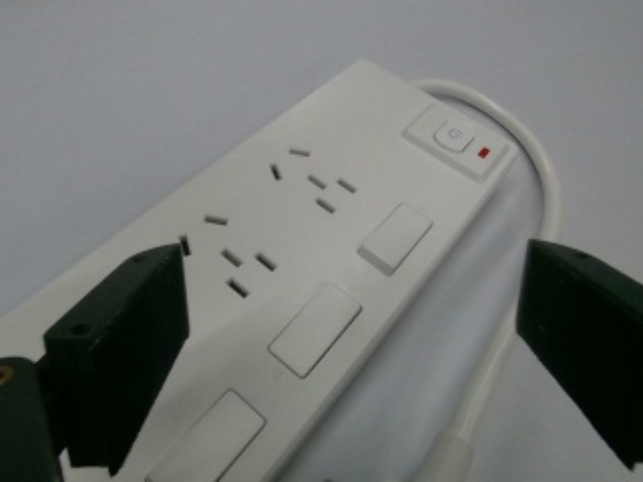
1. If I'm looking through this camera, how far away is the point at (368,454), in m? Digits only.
0.136
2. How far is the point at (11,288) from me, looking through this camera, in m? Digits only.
0.151
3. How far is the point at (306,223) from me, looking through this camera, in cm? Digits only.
15.1
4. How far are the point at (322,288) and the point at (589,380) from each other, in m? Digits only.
0.076
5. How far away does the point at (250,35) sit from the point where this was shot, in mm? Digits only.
247
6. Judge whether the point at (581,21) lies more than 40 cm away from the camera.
No
